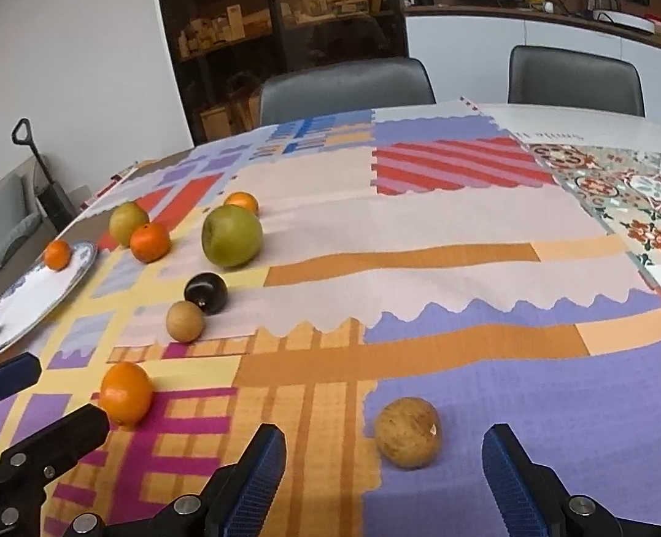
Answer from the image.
- Which is at a greater distance from the camera, point <367, 146> or point <571, 401>?
= point <367, 146>
- Next, the distance between point <587, 381> and point <382, 404>. I need it in millimetres.
= 104
- What's the range from the camera to point <318, 10>? I need it in millimetres.
= 1165
- What is the depth value of point <587, 381>? I need it in millimetres.
= 147
- I need to know which of point <574, 28> and point <382, 404> is farther from the camera.
= point <574, 28>
